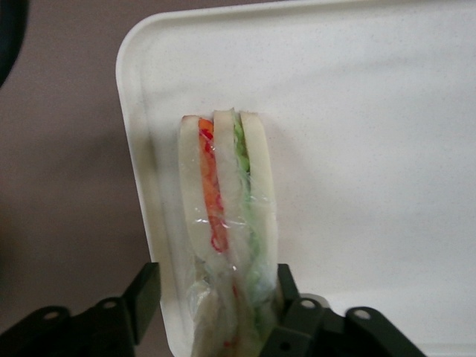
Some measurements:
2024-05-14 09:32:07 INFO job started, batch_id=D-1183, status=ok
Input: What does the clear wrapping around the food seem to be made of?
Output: It seems to be made of thin, transparent plastic film.
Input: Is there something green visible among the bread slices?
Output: Yes, there is a green filling between two of the slices.
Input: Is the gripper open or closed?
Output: Open, with its jaws apart
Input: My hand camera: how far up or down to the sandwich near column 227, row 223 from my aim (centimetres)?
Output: Up: 3.8 centimeters
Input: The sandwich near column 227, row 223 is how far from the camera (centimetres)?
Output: 13.4 centimeters
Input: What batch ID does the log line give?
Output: D-1183
